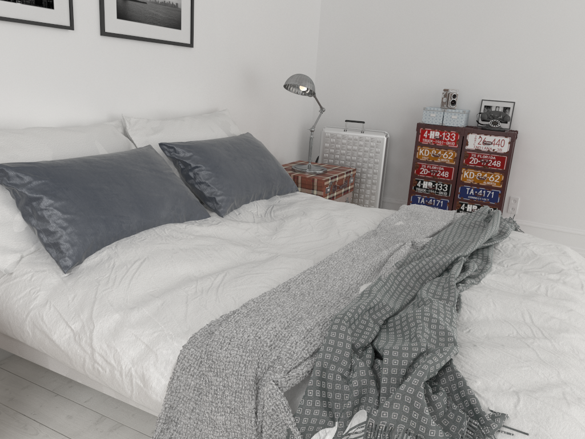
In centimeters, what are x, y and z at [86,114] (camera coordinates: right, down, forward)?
(-101, -52, 249)

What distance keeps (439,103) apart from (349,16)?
3.68 feet

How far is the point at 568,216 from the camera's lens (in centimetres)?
405

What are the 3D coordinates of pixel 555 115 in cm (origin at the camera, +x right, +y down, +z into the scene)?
(204, -81, 395)

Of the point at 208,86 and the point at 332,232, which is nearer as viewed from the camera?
the point at 332,232

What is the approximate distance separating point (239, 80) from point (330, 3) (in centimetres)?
150

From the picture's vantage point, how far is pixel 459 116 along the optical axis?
13.2 ft

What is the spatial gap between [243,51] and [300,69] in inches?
37.5

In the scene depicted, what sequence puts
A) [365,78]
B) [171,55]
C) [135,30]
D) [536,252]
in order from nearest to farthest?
[536,252] → [135,30] → [171,55] → [365,78]

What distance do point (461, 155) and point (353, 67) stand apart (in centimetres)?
129

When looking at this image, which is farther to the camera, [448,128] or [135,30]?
[448,128]

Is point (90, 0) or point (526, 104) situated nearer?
point (90, 0)

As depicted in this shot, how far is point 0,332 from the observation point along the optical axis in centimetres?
181

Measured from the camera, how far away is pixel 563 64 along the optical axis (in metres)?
3.85

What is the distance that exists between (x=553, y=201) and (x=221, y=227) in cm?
304

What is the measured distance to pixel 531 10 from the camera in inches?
152

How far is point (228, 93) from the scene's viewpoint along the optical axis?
3539 millimetres

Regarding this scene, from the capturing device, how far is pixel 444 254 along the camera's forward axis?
2.11 metres

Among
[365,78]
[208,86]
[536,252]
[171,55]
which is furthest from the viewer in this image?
[365,78]

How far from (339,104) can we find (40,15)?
297 centimetres

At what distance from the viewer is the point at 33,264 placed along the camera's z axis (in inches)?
67.7

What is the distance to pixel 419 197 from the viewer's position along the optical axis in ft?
14.0

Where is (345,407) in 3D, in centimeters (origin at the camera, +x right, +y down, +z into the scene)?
(12, 44, 119)
